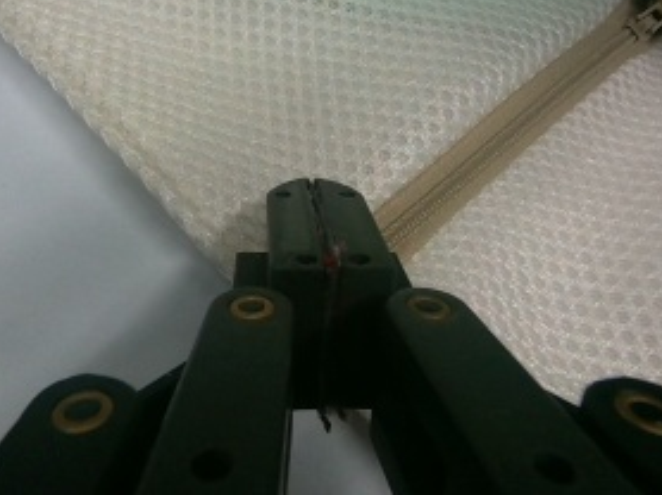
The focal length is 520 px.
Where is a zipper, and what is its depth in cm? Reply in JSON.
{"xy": [425, 203], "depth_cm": 10.5}
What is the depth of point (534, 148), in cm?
11.8
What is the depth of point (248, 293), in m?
0.072
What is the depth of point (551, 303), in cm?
10.0
